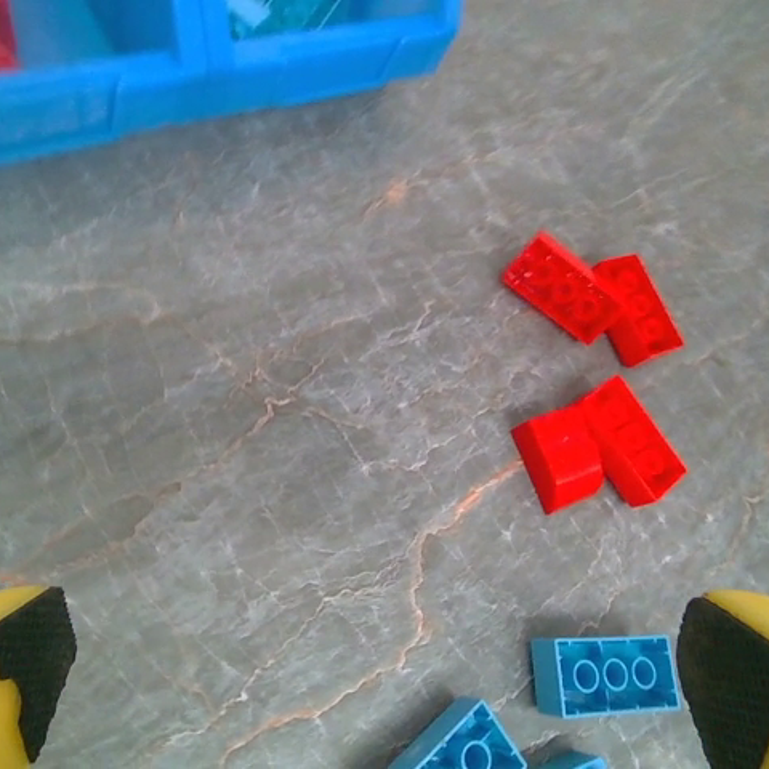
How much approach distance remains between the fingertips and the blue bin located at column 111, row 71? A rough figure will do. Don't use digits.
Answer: two hundred seventeen millimetres
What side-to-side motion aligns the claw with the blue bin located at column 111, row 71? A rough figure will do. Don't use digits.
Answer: left one hundred ten millimetres
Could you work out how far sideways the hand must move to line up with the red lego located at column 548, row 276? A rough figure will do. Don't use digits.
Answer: right ninety-five millimetres
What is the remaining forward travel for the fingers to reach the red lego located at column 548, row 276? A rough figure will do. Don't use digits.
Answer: two hundred seventy-four millimetres
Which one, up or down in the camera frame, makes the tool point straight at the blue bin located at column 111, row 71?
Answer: up
